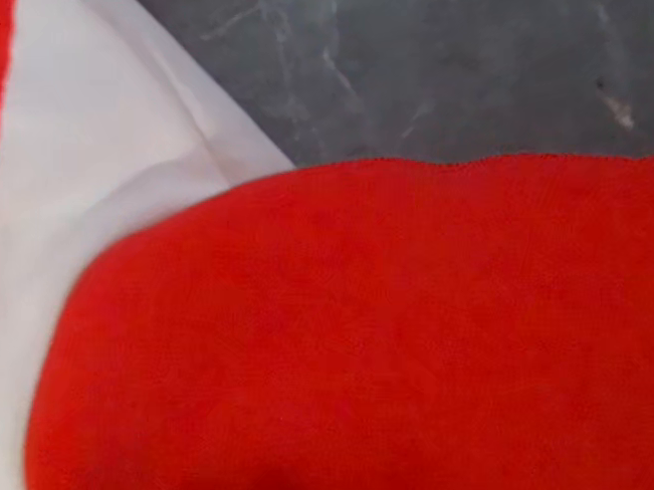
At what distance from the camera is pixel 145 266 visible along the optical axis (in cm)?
9.5

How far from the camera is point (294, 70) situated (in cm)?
12.7

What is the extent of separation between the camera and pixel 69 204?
0.325 ft

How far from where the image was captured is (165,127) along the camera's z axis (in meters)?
0.10

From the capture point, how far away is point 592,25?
12.2cm

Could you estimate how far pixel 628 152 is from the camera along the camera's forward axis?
12.1cm

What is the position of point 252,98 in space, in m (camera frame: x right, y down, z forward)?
(-0.015, -0.025, 0.128)

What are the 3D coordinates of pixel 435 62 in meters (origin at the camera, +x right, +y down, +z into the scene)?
(0.017, -0.028, 0.124)

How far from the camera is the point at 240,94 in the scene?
0.421ft

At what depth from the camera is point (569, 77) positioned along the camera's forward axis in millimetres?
122

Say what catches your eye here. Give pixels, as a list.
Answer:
- red hood [576,407]
